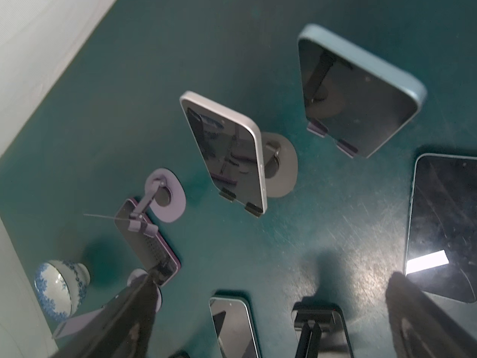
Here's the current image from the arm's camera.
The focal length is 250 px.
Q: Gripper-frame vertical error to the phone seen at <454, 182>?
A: It's 6.3 cm down.
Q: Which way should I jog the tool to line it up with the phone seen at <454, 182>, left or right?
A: Right, judging by the image.
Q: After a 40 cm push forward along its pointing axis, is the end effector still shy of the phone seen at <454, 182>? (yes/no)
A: no
